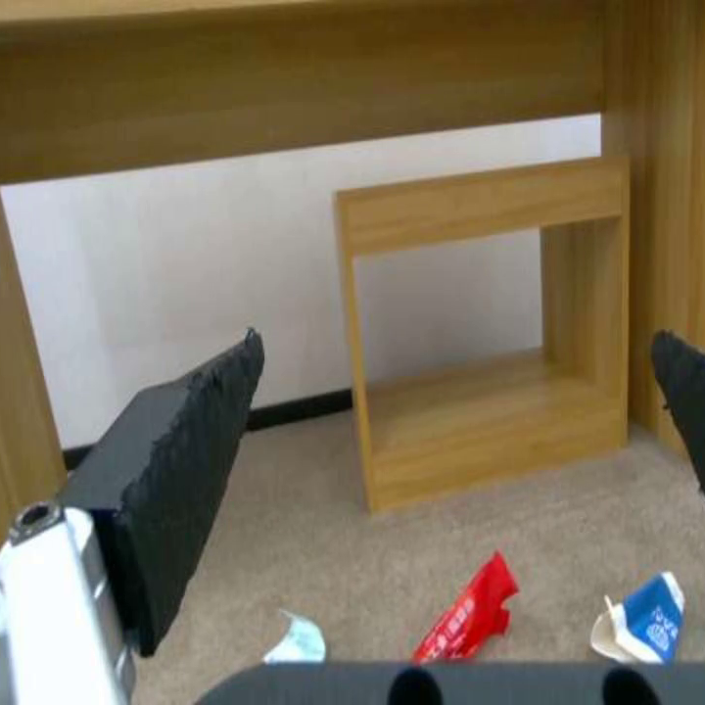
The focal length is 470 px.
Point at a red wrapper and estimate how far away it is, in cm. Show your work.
Pixel: (477, 615)
Opposite edges: (453, 604), (490, 635)
Apparent span = √((490 - 453)² + (635 - 604)²) = 48 px
Real span ≈ 6.5 cm
Distance = focal length × real span / apparent span = 470 × 6.5 / 48 = 63.6 cm
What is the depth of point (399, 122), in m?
1.048
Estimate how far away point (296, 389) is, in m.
1.384
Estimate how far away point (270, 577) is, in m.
0.836
